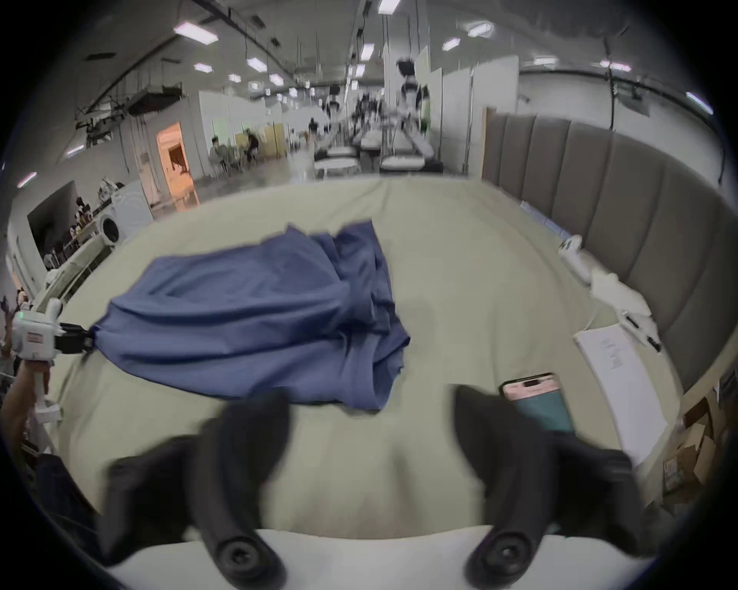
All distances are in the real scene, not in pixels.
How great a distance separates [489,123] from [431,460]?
44.81 inches

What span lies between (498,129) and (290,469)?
1.12 meters

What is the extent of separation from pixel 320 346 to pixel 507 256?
358 millimetres

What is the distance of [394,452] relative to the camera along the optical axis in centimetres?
14.4

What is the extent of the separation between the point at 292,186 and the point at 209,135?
713.3cm

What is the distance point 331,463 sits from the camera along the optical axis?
0.452ft

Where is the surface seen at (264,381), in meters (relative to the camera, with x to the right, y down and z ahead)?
(-0.093, 0.077, 0.172)

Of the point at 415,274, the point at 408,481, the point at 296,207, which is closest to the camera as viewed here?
the point at 408,481

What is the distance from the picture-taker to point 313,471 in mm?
132

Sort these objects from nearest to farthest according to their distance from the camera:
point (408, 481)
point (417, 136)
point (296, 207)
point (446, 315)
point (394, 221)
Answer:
point (408, 481) < point (446, 315) < point (394, 221) < point (296, 207) < point (417, 136)

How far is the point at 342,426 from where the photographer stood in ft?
0.53

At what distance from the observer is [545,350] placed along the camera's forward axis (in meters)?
0.20

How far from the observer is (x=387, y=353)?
198 mm

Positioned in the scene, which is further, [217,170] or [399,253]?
[217,170]

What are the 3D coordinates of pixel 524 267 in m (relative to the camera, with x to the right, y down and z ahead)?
(0.277, -0.050, 0.325)

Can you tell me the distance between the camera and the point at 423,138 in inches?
78.03

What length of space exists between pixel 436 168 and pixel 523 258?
223.3 centimetres

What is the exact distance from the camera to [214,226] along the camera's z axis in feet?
1.75

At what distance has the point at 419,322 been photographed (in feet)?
0.80

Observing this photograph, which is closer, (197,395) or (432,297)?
(197,395)

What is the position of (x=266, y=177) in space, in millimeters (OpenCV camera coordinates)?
(-2029, -2346, 3660)

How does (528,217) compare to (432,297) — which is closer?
(432,297)

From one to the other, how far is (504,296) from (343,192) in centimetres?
57.9
